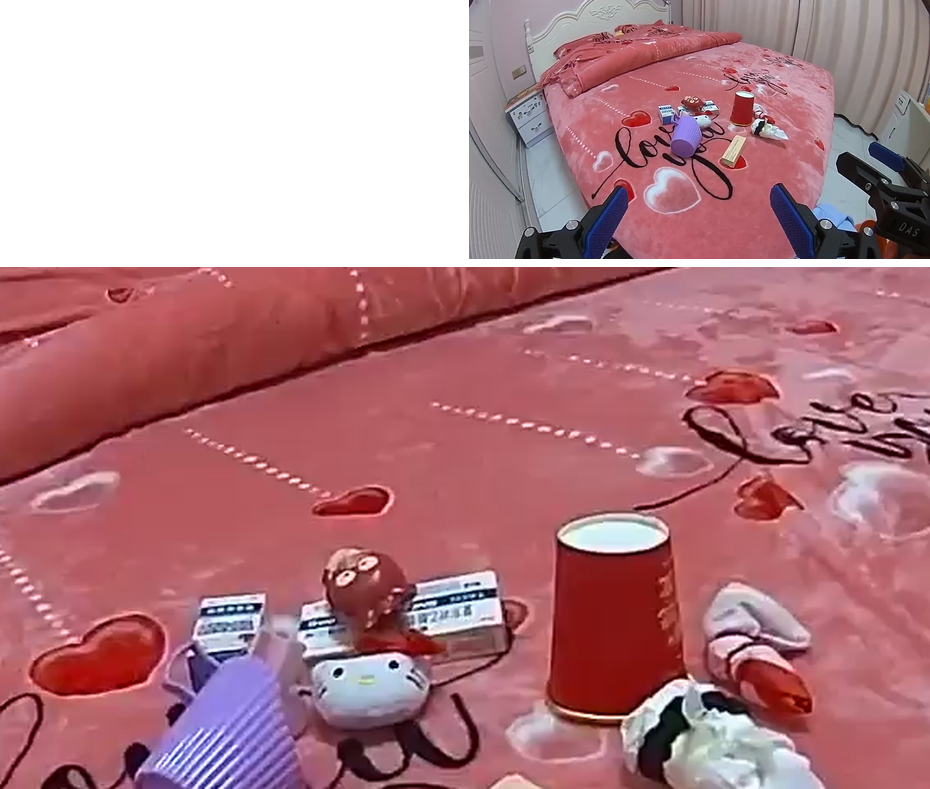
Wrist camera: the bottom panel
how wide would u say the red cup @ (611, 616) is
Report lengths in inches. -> 2.2
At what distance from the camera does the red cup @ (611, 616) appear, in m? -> 0.440
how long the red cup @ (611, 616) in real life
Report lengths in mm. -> 96
